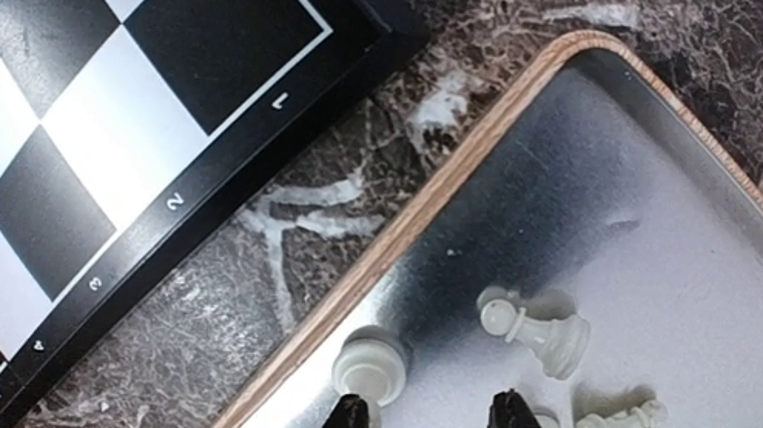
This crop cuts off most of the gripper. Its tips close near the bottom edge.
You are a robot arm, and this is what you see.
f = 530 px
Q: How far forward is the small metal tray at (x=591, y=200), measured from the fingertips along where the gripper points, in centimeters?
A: approx. 3.9 cm
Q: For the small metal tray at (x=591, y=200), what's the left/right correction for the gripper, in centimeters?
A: right 3.7 cm
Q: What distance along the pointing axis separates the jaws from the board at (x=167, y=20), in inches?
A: approx. 1.4 in
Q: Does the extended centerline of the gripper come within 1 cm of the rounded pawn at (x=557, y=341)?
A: no
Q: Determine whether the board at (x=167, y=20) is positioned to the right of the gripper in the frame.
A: no
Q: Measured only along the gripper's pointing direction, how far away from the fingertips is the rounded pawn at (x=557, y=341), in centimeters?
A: approx. 2.5 cm
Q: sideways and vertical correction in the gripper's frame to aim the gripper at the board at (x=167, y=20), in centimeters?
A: left 5.3 cm; up 6.9 cm
